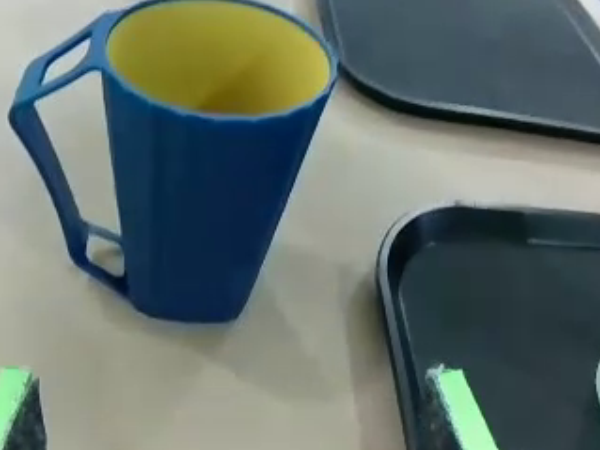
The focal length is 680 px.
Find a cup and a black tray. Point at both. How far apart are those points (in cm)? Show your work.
Cup: pixel (219, 81), depth ~ 26.3 cm
Black tray: pixel (516, 298), depth ~ 31.0 cm
Offset across the image ~ 17.2 cm
Depth offset = 31.0 - 26.3 = 4.7 cm
Total distance = sqrt(offset across the image**2 + depth offset**2) = sqrt(17.2**2 + 4.7**2) = 17.8 cm
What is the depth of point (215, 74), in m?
0.261
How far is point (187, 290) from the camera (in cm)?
25.9
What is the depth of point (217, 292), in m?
0.262
